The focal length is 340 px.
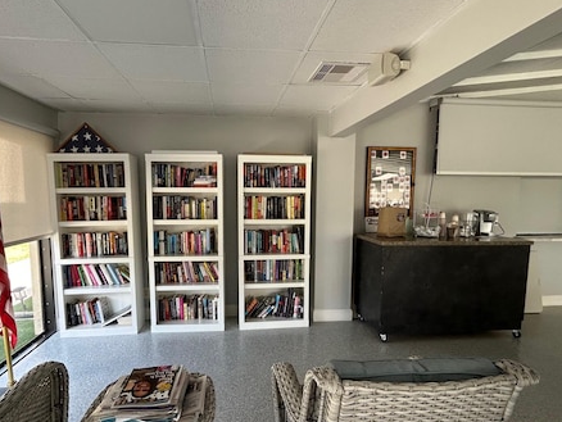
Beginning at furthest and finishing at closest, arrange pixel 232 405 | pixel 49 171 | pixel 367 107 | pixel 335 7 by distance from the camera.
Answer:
pixel 49 171 → pixel 367 107 → pixel 232 405 → pixel 335 7

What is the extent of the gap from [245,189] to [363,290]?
171 cm

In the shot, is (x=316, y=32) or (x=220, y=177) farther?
(x=220, y=177)

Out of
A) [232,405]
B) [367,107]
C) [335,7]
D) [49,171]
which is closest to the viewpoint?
[335,7]

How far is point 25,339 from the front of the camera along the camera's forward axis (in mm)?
3228

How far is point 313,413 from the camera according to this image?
1267 mm

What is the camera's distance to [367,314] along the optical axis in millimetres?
3593

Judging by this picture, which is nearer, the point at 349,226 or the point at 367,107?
the point at 367,107

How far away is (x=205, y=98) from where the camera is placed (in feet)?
10.4

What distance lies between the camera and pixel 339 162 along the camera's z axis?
3.84m

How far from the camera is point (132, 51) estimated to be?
215 centimetres

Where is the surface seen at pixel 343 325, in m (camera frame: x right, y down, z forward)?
(0.69, 1.31, 3.78)

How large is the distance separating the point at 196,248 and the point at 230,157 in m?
1.12

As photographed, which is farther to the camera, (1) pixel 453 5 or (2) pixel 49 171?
(2) pixel 49 171

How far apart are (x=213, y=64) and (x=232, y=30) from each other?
1.71ft

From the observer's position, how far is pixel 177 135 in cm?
385

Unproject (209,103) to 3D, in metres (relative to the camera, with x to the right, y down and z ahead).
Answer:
(-0.71, -1.05, 3.36)

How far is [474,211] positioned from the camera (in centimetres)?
415

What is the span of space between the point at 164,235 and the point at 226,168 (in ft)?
3.40

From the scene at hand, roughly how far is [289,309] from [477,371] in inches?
111

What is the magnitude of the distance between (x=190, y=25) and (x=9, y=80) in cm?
184

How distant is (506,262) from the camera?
3.48 m

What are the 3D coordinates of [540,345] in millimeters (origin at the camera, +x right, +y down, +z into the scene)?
(2544, 1339, 3365)
